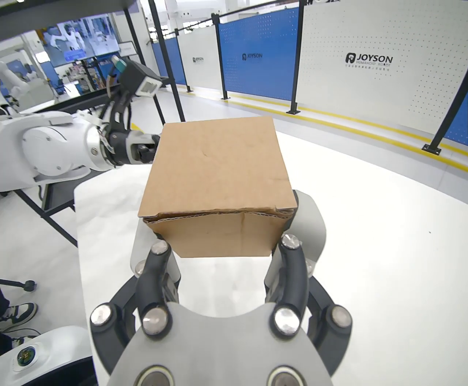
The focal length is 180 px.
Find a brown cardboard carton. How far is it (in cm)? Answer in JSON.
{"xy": [218, 193], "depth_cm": 8.7}
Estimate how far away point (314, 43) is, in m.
1.68
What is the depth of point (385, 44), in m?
1.28
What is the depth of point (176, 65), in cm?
341.8
